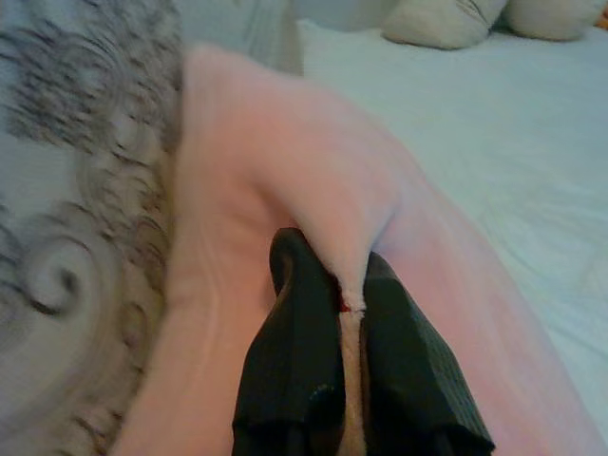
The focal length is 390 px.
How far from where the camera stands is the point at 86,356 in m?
0.121

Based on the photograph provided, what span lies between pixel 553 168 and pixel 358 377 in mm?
575

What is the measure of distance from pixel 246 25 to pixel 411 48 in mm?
594

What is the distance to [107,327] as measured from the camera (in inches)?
5.15

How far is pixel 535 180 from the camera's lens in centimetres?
50.8

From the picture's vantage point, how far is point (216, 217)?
141 millimetres

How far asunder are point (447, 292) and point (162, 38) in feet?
0.640

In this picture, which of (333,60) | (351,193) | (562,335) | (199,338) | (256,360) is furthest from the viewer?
(333,60)

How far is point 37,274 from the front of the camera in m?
0.109

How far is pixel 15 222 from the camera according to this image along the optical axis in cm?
10.5

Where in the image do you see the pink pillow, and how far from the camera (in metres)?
[313, 190], 0.101 metres

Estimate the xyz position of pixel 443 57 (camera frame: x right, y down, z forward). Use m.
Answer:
(0.304, -0.388, 0.867)

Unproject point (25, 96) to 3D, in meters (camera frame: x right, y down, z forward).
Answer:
(-0.085, -0.040, 0.117)

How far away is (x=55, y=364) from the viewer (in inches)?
4.34

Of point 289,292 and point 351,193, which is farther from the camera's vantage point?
point 351,193

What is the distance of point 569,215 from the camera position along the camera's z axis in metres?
0.453

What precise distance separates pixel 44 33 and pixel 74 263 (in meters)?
0.077

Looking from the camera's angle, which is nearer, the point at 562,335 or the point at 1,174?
the point at 1,174
